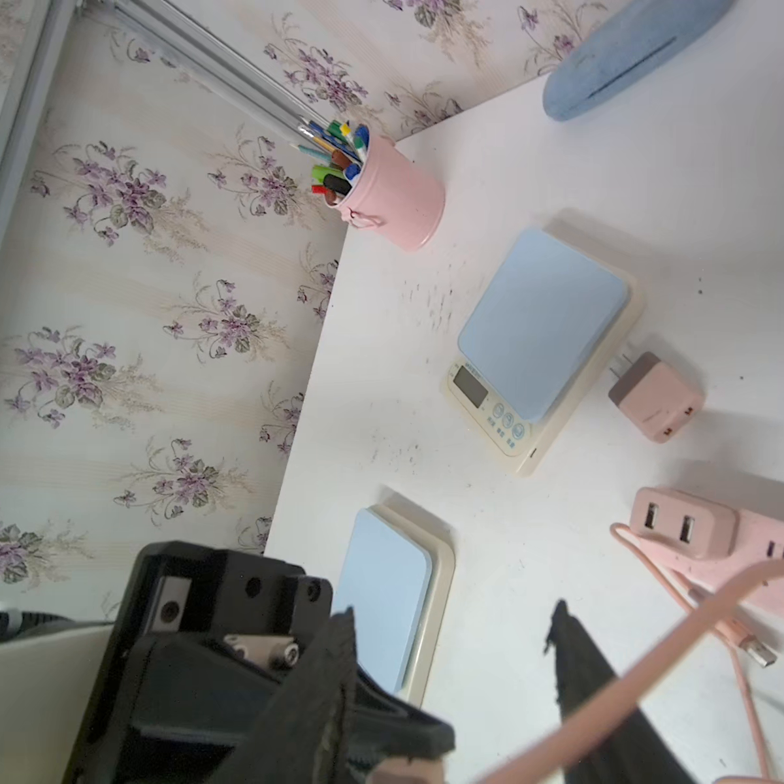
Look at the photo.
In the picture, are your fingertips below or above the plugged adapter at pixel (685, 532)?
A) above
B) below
B
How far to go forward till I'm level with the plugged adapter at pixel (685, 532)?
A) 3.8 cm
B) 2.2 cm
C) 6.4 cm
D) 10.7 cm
D
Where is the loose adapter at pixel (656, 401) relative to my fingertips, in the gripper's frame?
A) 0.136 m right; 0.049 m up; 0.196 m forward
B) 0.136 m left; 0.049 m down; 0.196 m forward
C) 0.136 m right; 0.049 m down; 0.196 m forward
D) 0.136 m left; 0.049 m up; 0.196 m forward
C
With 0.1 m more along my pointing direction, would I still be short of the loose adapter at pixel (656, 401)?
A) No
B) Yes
B
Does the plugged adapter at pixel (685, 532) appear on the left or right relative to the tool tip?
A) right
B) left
A
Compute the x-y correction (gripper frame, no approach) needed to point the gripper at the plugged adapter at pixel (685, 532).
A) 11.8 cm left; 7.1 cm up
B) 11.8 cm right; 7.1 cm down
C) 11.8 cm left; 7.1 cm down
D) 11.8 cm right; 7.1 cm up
B
